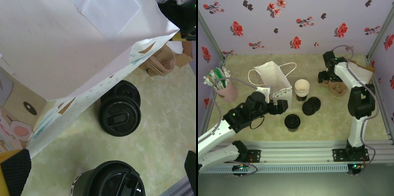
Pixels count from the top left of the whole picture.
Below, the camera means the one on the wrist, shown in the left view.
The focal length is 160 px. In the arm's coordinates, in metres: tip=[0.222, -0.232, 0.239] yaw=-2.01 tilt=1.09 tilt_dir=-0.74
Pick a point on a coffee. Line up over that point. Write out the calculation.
Coffee: pixel (108, 182)
Spot straight below the gripper: (42, 170)
Offset right in the picture ≈ 0.060 m
Offset up in the picture ≈ -0.016 m
Picture right, in the arm's axes = (cos(yaw), sin(yaw)) = (cos(-2.01), sin(-2.01)) = (-0.425, -0.905)
Picture up, in the arm's axes = (-sin(yaw), cos(yaw)) = (0.905, -0.425)
Move = offset right × picture right + offset up × picture up = 0.060 × (-0.425, -0.905) + (-0.016) × (0.905, -0.425) = (-0.040, -0.048) m
New position = tip + move = (0.222, -0.232) + (-0.040, -0.048) = (0.182, -0.280) m
Length of the move = √((-0.040)² + (-0.048)²) = 0.062 m
Already lined up (within 0.02 m)? 0.062 ≥ 0.02, so no
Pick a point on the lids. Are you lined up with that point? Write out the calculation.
Lids: pixel (119, 114)
Spot straight below the gripper: (42, 170)
Offset right in the picture ≈ 0.119 m
Offset up in the picture ≈ 0.107 m
Picture right, in the arm's axes = (cos(yaw), sin(yaw)) = (cos(-2.01), sin(-2.01)) = (-0.425, -0.905)
Picture up, in the arm's axes = (-sin(yaw), cos(yaw)) = (0.905, -0.425)
Move = offset right × picture right + offset up × picture up = 0.119 × (-0.425, -0.905) + 0.107 × (0.905, -0.425) = (0.046, -0.153) m
New position = tip + move = (0.222, -0.232) + (0.046, -0.153) = (0.268, -0.385) m
Length of the move = √(0.046² + (-0.153)²) = 0.160 m
Lined up (within 0.02 m)? 0.160 ≥ 0.02, so no
